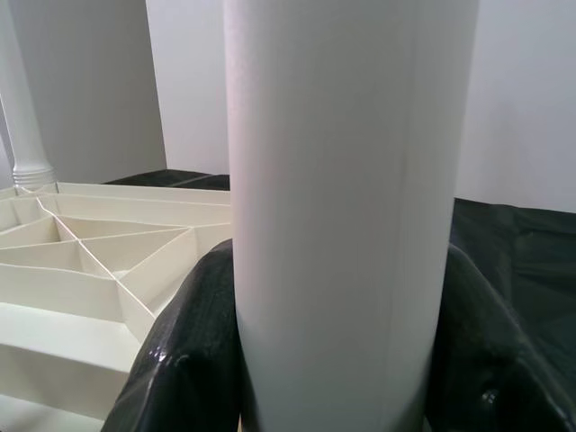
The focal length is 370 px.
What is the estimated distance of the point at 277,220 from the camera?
55mm

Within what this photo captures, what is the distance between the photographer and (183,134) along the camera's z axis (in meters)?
0.81

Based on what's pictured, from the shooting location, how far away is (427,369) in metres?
0.06

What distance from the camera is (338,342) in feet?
0.18

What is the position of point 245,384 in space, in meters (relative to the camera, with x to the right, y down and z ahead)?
(-0.008, 0.030, 0.063)

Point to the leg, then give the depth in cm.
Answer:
(346, 180), 5.3 cm

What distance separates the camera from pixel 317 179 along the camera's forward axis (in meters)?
0.05

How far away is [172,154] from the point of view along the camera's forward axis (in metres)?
0.84

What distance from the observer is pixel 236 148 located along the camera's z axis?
58 mm

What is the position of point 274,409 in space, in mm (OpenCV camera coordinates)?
(-2, 33, 60)

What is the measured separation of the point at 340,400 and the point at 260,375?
13 millimetres

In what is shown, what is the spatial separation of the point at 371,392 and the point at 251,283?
2.6 centimetres

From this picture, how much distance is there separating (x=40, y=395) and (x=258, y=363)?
0.721ft

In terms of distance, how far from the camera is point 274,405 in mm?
60

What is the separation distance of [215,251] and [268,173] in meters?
0.03
